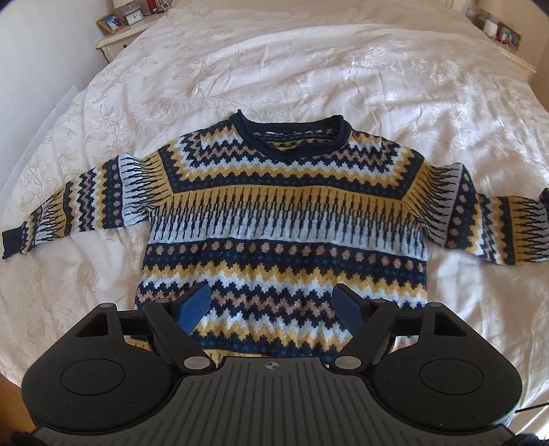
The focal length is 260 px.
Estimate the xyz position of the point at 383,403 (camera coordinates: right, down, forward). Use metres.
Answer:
(0.026, 0.040, 0.044)

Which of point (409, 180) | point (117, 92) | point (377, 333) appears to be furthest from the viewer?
point (117, 92)

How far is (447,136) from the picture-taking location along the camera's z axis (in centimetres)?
37.9

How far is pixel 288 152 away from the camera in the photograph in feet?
1.299

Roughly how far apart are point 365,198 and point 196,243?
0.249 meters

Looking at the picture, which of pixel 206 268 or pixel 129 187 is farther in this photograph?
pixel 129 187

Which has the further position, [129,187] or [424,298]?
[129,187]

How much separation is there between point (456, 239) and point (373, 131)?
0.232 meters

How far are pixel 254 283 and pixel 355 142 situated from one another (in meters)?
0.278

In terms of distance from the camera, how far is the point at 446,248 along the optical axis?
30.3 centimetres

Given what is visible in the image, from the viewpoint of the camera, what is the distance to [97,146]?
448 millimetres

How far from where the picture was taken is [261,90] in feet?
1.492

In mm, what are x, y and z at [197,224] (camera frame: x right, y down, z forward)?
(-105, -5, 354)

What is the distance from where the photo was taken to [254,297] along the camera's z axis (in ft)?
1.011

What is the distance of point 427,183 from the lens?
0.343m

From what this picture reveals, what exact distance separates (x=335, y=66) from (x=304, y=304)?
19.60 inches

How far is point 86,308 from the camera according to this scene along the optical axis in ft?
1.032

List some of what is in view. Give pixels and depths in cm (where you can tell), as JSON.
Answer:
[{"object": "sweater", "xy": [285, 213], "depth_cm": 34.9}, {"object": "nightstand", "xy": [116, 40], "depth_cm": 111.9}, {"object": "clock", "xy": [134, 18]}, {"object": "bed", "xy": [395, 86], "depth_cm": 44.7}]
